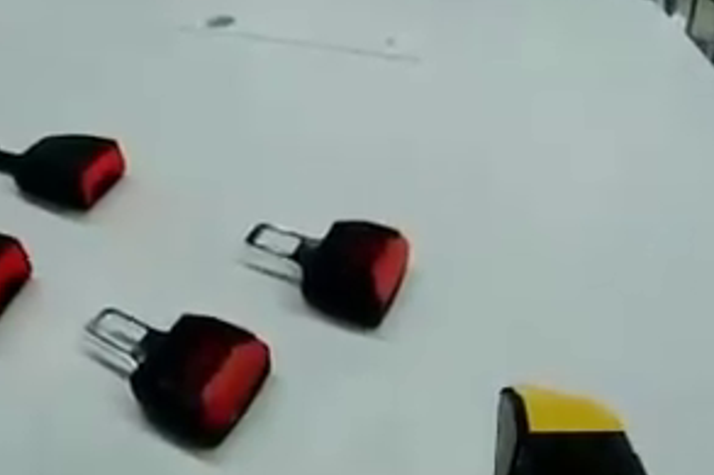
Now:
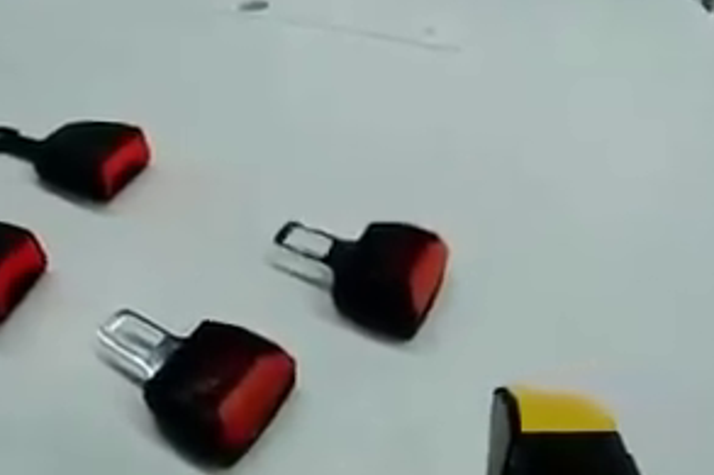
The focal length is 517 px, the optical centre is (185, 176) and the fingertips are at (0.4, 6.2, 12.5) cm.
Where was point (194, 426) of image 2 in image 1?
[178, 412]
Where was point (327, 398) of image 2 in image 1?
[302, 383]
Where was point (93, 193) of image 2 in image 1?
[74, 202]
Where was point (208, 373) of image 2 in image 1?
[190, 364]
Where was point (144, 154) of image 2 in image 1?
[120, 165]
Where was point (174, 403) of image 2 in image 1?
[159, 391]
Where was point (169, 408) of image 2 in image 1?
[154, 396]
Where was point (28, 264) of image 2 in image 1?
[14, 270]
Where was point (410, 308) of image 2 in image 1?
[375, 298]
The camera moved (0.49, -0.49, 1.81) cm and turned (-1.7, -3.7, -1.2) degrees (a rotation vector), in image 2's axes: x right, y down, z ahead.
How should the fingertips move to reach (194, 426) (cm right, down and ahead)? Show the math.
Match in image 1: (178, 412)
Lens distortion: too large to triangulate
Depth by eye ≈ 18.4 cm
Right of the camera ≈ 0.3 cm
Down from the camera ≈ 9.7 cm
From the fingertips = (right, down, depth) − fingertips = (0.3, 9.7, 18.4) − (0.4, 6.2, 12.5) = (-0.1, 3.5, 5.9) cm
Between the fingers? no
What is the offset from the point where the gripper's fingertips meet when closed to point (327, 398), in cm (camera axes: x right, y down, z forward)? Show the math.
Match in image 1: (302, 383)
Lens distortion: too large to triangulate
Depth by eye ≈ 20.6 cm
Right of the camera ≈ 6.3 cm
Down from the camera ≈ 9.8 cm
From the fingertips = (right, down, depth) − fingertips = (6.3, 9.8, 20.6) − (0.4, 6.2, 12.5) = (5.9, 3.6, 8.1) cm
Between the fingers? no
